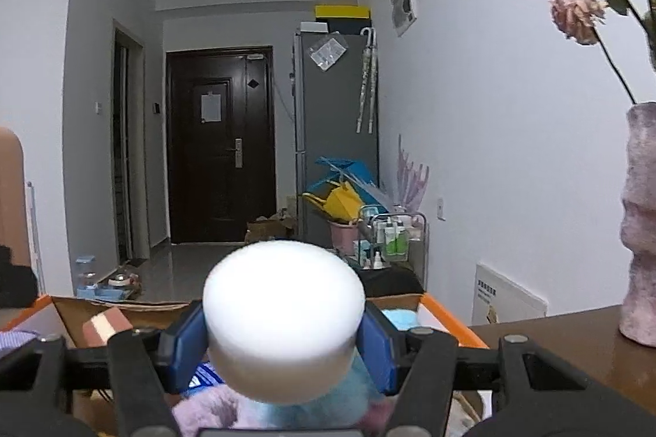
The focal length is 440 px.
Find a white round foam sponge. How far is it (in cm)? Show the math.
Position in the image: (283, 304)
Edge pixels: (203, 303), (354, 339)
Apparent size = sqrt((354 - 203)^2 + (339 - 303)^2) = 155 px
Actual size ≈ 4.8 cm
Depth = focal length * actual size / apparent size = 440 * 4.8 / 155 = 13.6 cm
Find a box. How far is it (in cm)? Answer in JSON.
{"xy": [63, 317], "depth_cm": 34.4}
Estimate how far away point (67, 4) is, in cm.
231.3
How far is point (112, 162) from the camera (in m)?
3.289
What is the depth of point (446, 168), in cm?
163.6
